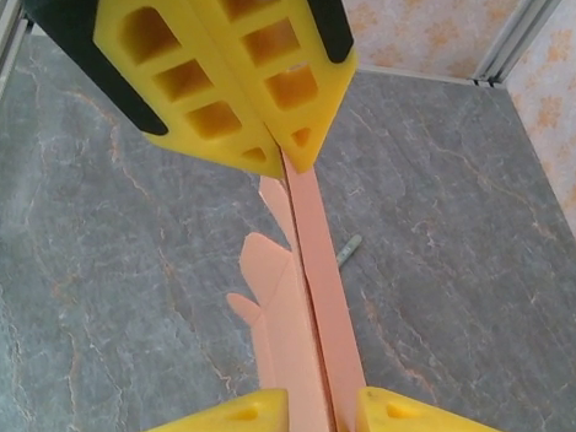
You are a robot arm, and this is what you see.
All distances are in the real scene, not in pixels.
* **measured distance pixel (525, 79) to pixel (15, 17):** 29 inches
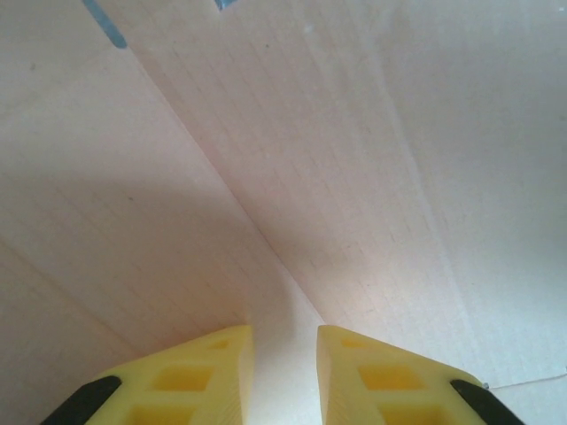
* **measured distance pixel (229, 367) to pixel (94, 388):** 1 inch
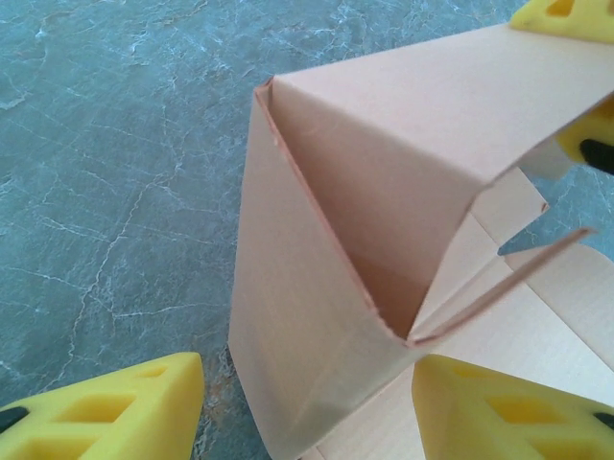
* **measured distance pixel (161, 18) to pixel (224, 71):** 2 inches
